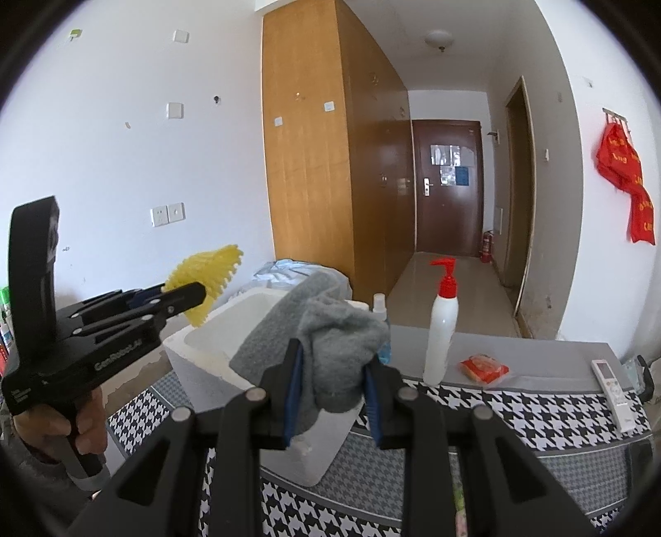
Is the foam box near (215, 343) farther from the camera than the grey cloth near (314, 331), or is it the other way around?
Farther: the foam box

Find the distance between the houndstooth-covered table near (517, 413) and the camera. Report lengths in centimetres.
It's roughly 25.8cm from the lens.

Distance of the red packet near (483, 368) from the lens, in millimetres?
Roughly 339mm.

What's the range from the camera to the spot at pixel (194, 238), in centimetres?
I'd say 113.0cm.

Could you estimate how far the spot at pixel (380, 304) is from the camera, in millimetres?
389mm from the camera.

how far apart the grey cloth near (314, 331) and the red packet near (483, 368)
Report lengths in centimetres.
Best guess: 36.2cm.

